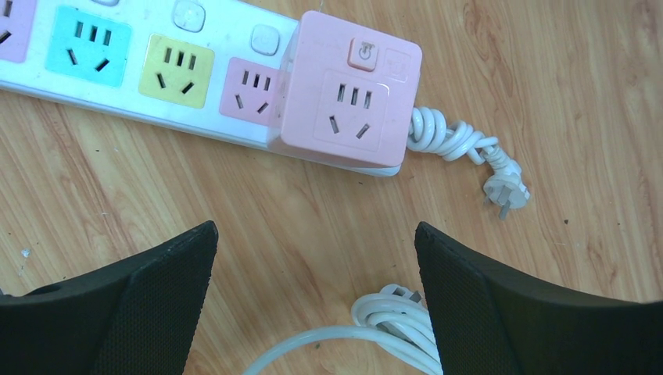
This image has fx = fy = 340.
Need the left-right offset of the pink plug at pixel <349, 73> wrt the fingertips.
From here, 1.5cm to the right.
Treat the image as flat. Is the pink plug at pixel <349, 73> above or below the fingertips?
In the image, the pink plug at pixel <349, 73> is above the fingertips.
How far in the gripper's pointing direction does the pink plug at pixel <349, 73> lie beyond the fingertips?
The pink plug at pixel <349, 73>: 5.1cm.
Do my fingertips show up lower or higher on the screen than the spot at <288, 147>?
The fingertips are lower in the image.
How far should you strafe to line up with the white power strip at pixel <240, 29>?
That's 4.4cm to the left.
